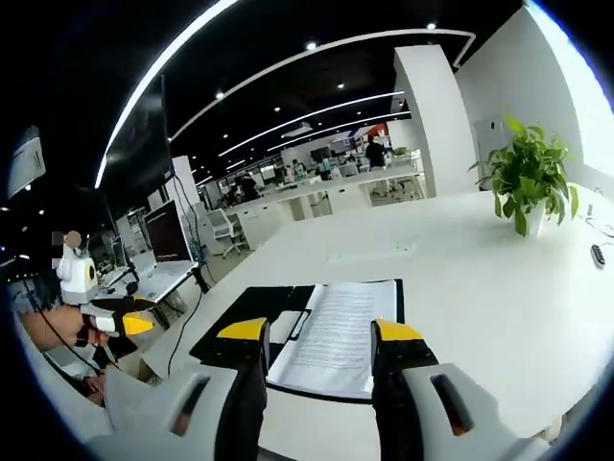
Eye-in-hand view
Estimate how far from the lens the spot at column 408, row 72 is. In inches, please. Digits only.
72.2
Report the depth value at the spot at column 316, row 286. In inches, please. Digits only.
20.6
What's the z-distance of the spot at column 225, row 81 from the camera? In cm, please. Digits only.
218.6
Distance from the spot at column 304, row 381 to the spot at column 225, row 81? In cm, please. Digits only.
346.7
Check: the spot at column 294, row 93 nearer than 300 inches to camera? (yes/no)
Yes
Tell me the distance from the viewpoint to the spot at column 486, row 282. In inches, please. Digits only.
12.7
